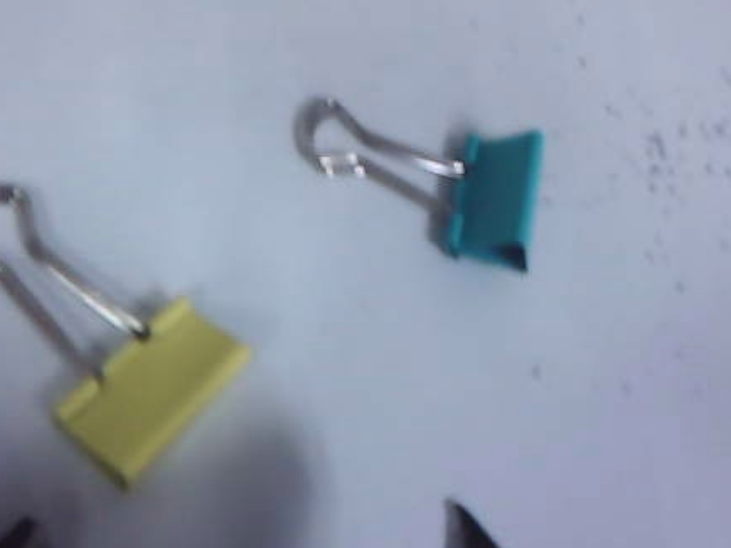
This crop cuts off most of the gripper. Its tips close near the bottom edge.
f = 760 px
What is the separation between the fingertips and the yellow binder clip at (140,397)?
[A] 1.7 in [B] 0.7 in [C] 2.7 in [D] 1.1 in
D
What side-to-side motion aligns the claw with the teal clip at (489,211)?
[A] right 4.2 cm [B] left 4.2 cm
A
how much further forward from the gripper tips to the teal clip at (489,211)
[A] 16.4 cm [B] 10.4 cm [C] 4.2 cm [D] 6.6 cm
D
